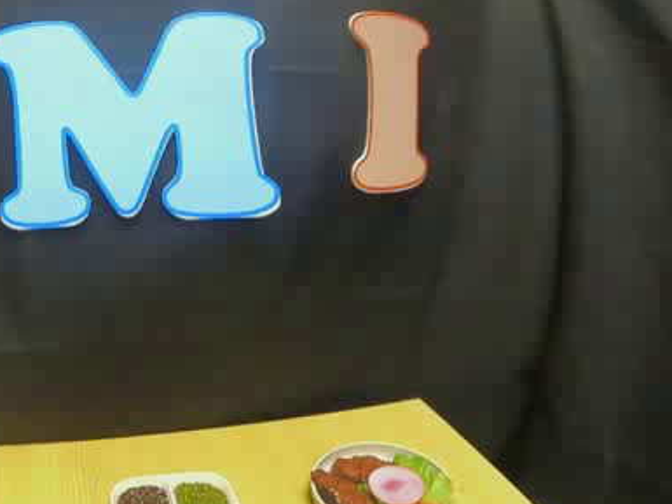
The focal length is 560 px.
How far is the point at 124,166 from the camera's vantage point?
643 mm

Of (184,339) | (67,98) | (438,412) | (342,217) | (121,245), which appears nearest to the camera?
(67,98)

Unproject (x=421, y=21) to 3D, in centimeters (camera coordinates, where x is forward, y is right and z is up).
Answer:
(82.3, 18.4, 40.4)

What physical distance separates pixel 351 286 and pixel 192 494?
0.417 metres

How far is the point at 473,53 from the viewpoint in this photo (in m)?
0.894

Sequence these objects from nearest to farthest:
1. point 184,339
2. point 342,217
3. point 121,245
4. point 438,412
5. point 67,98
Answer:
point 67,98
point 121,245
point 184,339
point 342,217
point 438,412

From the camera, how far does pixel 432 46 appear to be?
0.844 m

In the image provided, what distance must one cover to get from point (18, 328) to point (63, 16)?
464 millimetres

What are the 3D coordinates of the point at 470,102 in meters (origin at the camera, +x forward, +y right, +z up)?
(0.908, 0.257, 0.282)

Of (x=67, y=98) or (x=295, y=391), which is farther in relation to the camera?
(x=295, y=391)

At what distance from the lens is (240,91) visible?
2.289 ft

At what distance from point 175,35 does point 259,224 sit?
0.302m

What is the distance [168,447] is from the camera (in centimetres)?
75.8

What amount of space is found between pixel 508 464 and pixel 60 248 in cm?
92.7

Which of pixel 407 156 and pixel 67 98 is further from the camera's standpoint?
pixel 407 156

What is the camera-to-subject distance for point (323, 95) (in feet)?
2.499

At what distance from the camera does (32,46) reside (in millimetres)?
549

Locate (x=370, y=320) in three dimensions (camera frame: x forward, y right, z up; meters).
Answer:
(0.914, 0.059, -0.120)

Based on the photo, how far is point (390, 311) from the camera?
931 millimetres

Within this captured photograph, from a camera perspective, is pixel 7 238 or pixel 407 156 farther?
pixel 407 156

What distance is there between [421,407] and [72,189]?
764 millimetres

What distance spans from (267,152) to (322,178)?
0.093 meters

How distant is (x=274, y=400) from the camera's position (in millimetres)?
870
